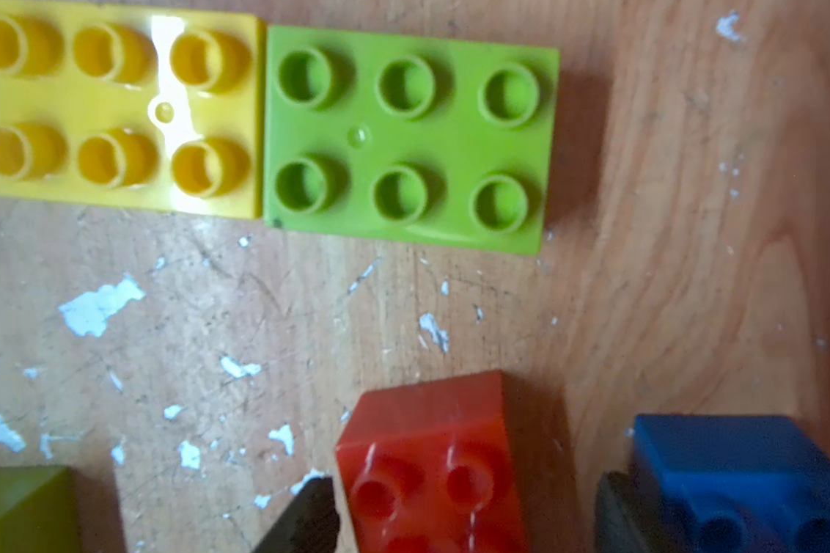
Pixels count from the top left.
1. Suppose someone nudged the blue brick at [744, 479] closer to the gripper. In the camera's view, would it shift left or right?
left
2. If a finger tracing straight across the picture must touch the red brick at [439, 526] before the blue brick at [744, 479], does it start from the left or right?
left
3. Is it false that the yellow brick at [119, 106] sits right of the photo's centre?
yes
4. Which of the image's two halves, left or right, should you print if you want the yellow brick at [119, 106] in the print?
left
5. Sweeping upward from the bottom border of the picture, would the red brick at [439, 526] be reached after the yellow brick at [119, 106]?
no
